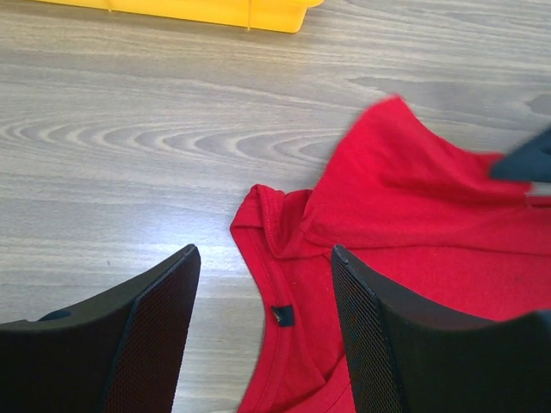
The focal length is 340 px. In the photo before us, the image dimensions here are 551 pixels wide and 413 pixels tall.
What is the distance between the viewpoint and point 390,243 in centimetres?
29.0

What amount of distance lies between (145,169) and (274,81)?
14.2 centimetres

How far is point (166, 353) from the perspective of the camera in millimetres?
106

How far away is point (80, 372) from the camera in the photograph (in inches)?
2.41

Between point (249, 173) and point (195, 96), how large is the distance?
8.7cm

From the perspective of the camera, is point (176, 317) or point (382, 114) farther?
point (382, 114)

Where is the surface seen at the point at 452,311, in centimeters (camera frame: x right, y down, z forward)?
(4.1, 2.3, 7.8)

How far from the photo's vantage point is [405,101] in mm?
328

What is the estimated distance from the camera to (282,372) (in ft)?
0.860

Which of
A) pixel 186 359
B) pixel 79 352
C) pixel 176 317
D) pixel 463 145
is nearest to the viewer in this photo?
pixel 79 352

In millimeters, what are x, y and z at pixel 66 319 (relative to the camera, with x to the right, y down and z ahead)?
(-44, 23, 70)

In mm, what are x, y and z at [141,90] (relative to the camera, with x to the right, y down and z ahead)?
(-121, -107, 299)

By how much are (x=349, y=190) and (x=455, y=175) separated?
3.73 inches

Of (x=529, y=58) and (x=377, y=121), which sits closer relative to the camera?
(x=377, y=121)

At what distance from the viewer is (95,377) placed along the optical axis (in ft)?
0.216

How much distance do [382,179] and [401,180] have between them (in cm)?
1.7

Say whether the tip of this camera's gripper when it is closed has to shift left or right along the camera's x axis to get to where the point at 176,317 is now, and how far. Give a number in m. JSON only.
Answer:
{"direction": "left", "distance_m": 0.029}

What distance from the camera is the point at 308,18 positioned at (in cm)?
33.4

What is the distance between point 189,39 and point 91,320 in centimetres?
30.9

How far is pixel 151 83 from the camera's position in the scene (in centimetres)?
30.1

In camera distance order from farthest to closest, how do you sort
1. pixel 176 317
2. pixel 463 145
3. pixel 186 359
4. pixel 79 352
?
pixel 463 145 > pixel 186 359 > pixel 176 317 > pixel 79 352

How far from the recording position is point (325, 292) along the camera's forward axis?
277 millimetres

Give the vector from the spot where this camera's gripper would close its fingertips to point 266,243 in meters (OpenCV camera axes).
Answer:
(-0.003, 0.009, 0.128)

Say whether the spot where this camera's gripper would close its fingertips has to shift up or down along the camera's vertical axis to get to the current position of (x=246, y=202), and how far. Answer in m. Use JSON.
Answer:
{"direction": "up", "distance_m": 0.025}

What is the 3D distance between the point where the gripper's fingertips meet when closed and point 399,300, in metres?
0.074

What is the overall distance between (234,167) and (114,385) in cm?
23.5

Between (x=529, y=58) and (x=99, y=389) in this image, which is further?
(x=529, y=58)
